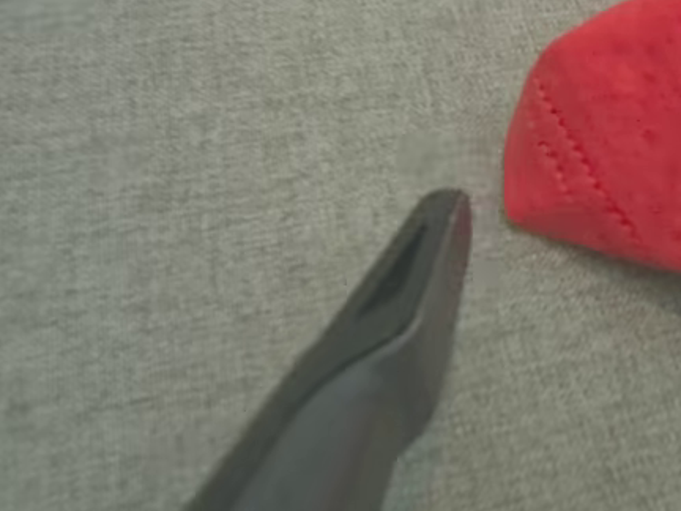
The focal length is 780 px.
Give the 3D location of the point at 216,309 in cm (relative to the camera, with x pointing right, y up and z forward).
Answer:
(-1.7, -0.7, 12.4)

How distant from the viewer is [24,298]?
0.418 feet

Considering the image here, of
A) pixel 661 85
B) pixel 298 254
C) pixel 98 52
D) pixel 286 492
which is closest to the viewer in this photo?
pixel 286 492

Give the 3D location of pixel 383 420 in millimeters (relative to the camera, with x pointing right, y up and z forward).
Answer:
(5, -16, 82)

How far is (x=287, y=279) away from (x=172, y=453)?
27 millimetres

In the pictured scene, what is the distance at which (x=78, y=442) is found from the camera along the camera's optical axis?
0.386 feet

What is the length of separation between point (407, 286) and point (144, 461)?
1.83 inches

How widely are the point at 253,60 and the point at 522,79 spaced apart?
47 millimetres

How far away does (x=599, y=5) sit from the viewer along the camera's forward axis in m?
0.144

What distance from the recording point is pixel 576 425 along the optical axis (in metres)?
0.110

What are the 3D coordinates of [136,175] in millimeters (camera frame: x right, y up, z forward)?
(-30, 13, 135)

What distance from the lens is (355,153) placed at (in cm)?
13.3

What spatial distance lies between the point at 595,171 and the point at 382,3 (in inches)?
2.36

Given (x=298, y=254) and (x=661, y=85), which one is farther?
(x=298, y=254)

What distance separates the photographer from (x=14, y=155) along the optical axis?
138 mm

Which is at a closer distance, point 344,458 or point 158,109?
point 344,458

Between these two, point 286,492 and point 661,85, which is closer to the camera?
point 286,492

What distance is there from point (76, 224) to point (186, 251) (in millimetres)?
17

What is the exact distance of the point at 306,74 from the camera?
0.463 feet

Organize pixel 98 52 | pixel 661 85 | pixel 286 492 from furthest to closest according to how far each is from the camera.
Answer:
pixel 98 52 → pixel 661 85 → pixel 286 492

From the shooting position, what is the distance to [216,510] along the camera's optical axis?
7.2cm

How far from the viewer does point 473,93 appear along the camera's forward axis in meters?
0.137

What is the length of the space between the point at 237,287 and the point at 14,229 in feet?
0.110
